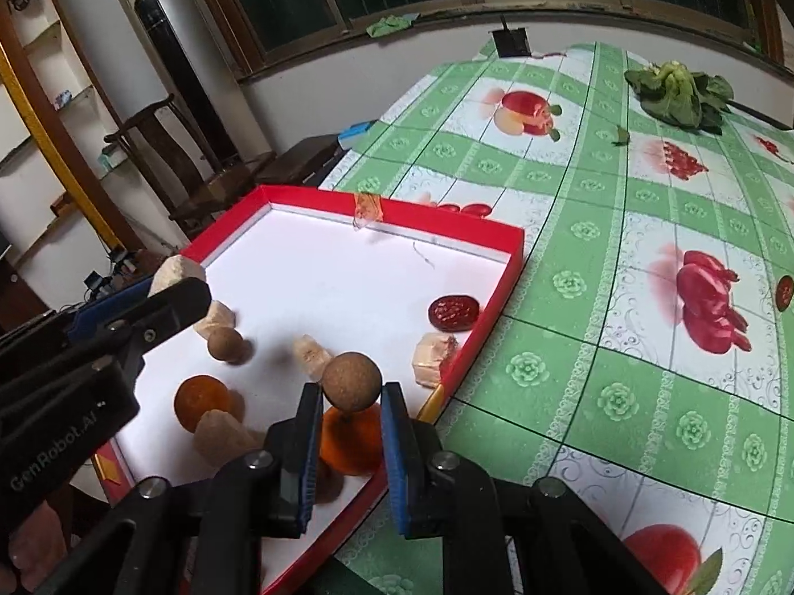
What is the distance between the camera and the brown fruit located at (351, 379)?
Approximately 5 inches.
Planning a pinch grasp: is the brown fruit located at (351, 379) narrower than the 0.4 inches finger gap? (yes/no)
No.
